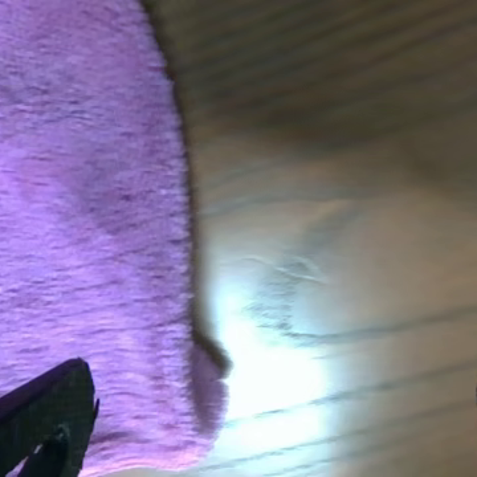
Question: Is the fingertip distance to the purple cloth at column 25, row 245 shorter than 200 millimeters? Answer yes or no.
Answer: Yes

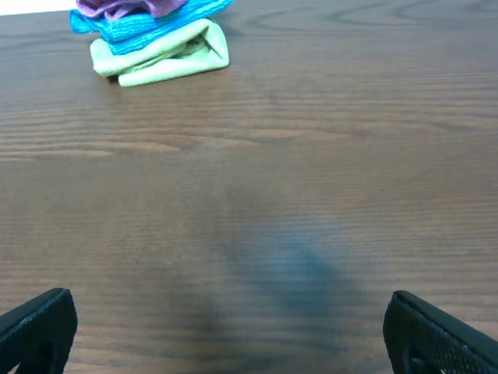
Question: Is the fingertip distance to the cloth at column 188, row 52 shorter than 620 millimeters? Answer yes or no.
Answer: Yes

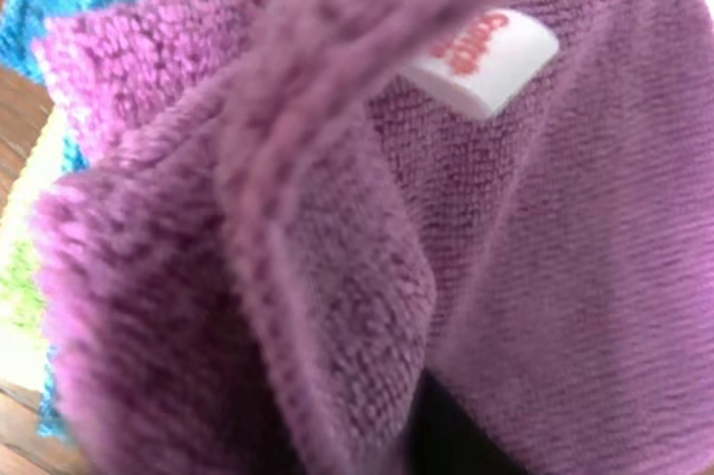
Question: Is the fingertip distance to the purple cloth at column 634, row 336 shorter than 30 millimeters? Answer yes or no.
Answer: No

